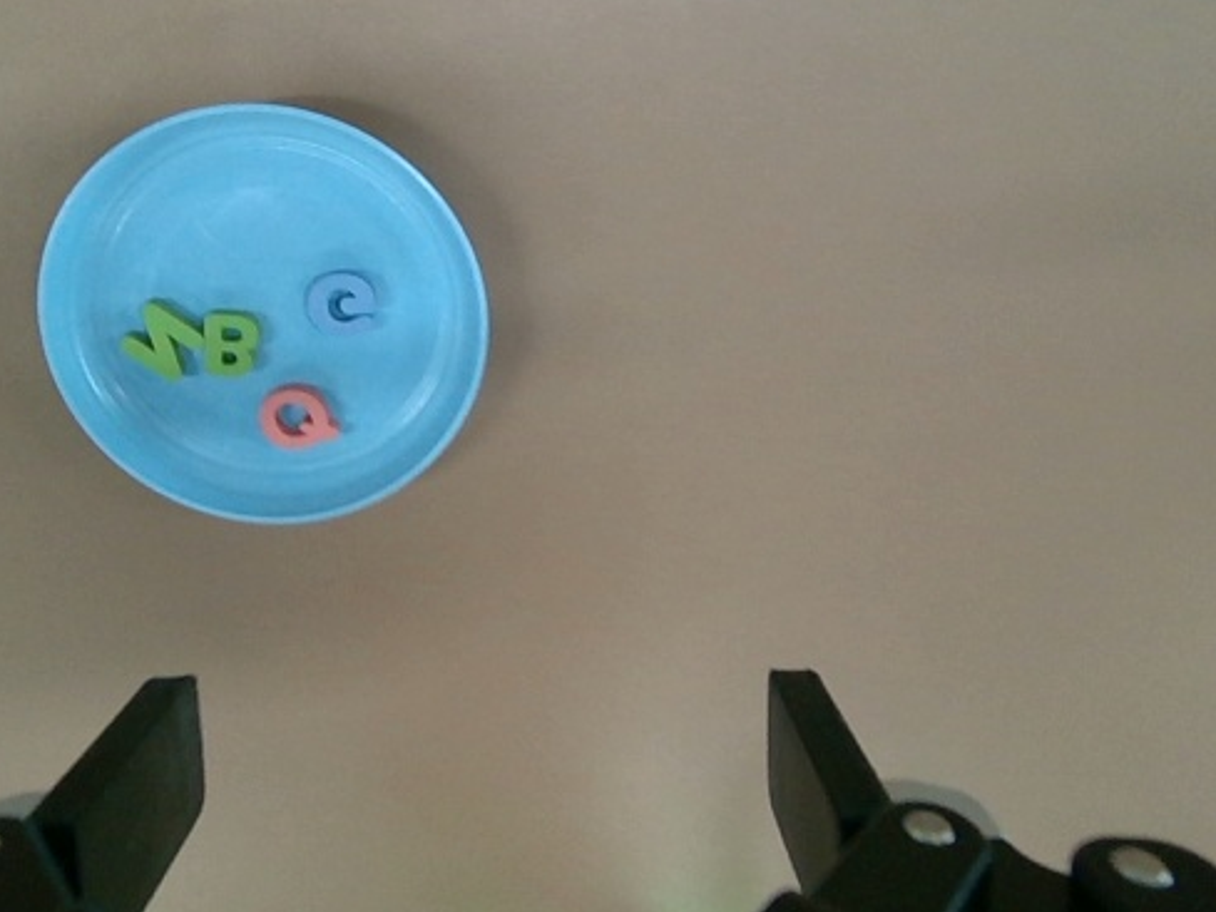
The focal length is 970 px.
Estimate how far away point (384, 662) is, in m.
0.525
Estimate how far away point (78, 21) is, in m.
0.409
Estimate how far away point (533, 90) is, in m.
0.432
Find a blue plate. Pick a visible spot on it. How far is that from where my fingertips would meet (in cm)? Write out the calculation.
Where the fingertips would meet: at (484, 689), depth ~ 16.4 cm
Blue plate: at (252, 249), depth ~ 44.0 cm
Ahead = object depth - fingertip depth = 44.0 - 16.4 = 27.6 cm
Right of the fingertips ~ -12.4 cm
Down from the fingertips ~ -10.1 cm
Distance = sqrt(ahead**2 + right**2 + down**2) = sqrt(27.6**2 + (-12.4)**2 + (-10.1)**2) = 31.9 cm
